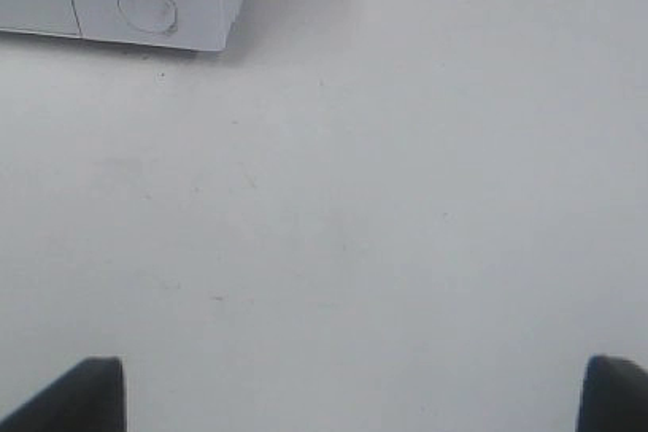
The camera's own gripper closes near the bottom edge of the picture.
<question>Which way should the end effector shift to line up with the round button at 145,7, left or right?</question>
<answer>left</answer>
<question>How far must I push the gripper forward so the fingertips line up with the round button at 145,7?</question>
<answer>approximately 16.0 in</answer>
